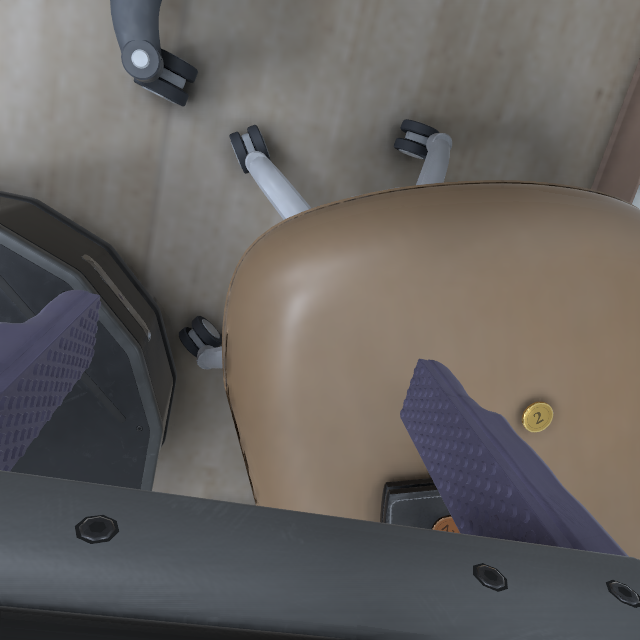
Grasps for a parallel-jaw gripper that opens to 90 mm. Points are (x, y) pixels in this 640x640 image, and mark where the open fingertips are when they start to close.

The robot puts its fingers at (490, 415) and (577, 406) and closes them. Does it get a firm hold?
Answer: Yes

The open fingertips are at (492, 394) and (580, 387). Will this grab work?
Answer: No

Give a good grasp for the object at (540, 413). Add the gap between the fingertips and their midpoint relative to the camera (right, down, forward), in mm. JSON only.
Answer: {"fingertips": [[511, 434], [557, 392]], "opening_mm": 46, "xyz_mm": [160, 70, 401]}

